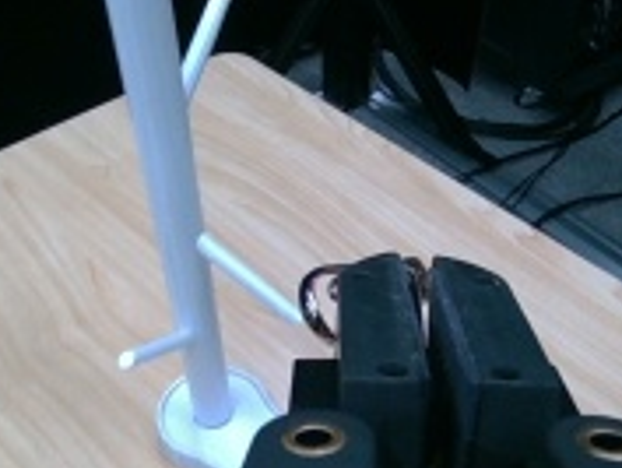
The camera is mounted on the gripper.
> Of pixel 476,399 and pixel 521,226, is the latter farther from the camera?
Yes.
> Estimate depth: pixel 567,8. (in feet) Use a full sentence.
Pixel 567,8 appears at a camera distance of 5.3 ft.
> what depth is pixel 472,114 at
(in feet) Use a full sentence.
The distance between the lens and pixel 472,114 is 5.8 ft.
> i need the depth for pixel 476,135
(in feet) Use a full sentence.
In this image, the depth of pixel 476,135 is roughly 5.6 ft.
> Compared with pixel 402,244, is pixel 609,82 farther from the camera?
Yes.
> What's the spatial distance between pixel 476,135 and pixel 567,8, in feet? Use a full sentence.
The vector from pixel 476,135 to pixel 567,8 has a length of 1.0 ft.
